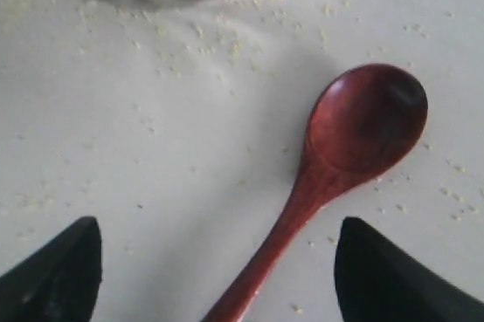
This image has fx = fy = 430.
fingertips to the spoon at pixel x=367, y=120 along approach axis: 78 mm
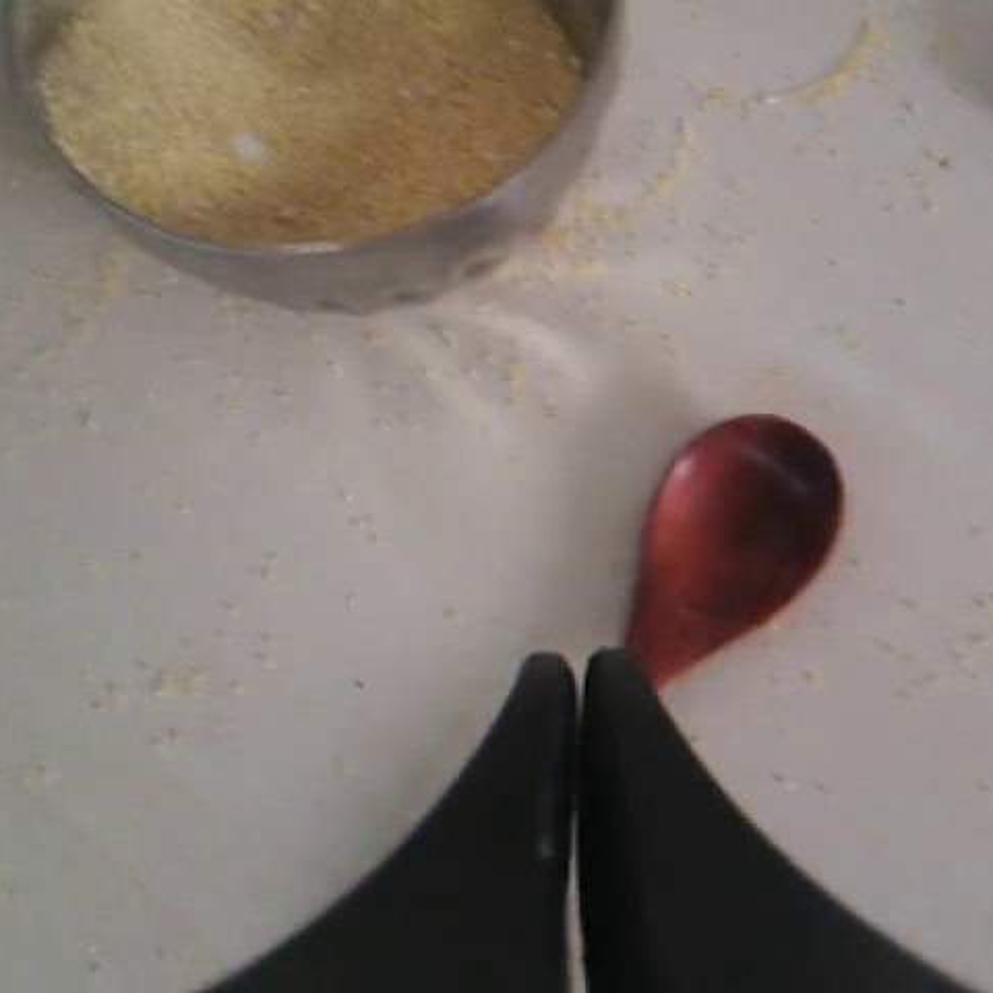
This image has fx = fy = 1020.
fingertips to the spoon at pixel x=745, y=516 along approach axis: 128 mm
